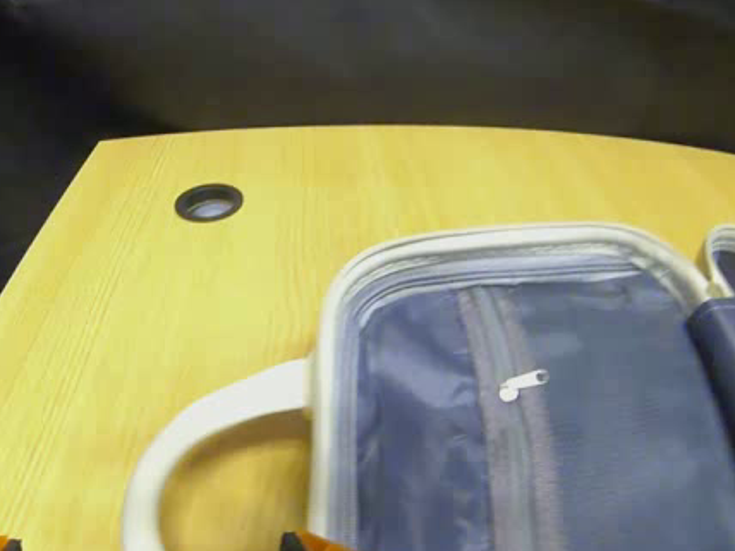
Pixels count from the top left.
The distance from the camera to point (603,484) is 0.180 m.
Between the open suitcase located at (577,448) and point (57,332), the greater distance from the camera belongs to point (57,332).
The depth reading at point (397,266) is 0.228 m.
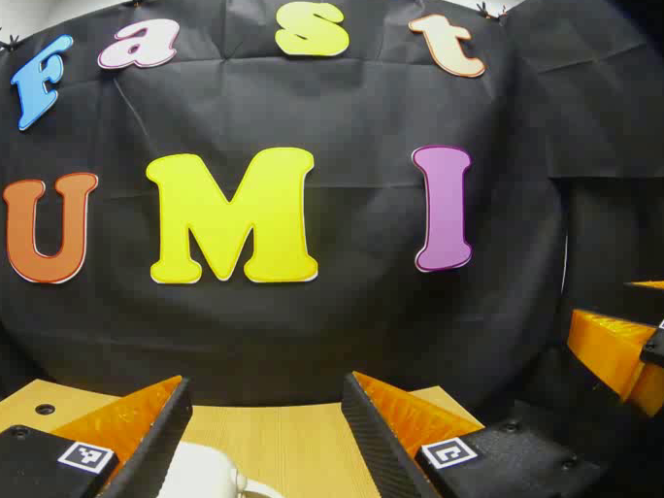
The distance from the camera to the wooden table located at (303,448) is 0.438 m.
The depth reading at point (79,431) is 0.055 m.
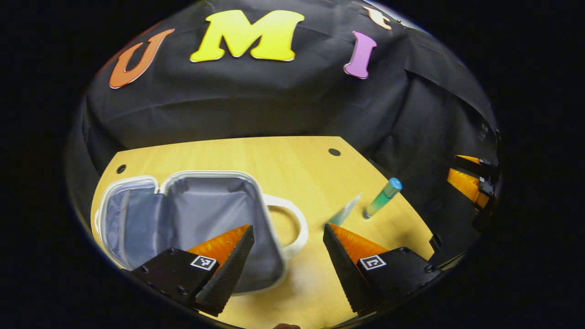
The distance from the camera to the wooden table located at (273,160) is 0.440 m.
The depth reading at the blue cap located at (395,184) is 0.239 m.
